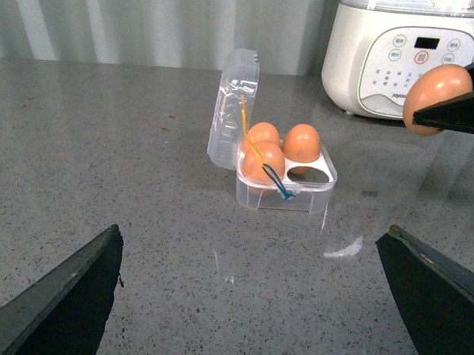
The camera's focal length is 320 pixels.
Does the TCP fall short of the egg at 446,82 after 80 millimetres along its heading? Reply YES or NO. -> YES
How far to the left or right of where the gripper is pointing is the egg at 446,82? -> 160 millimetres right
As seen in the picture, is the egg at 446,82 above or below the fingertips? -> above
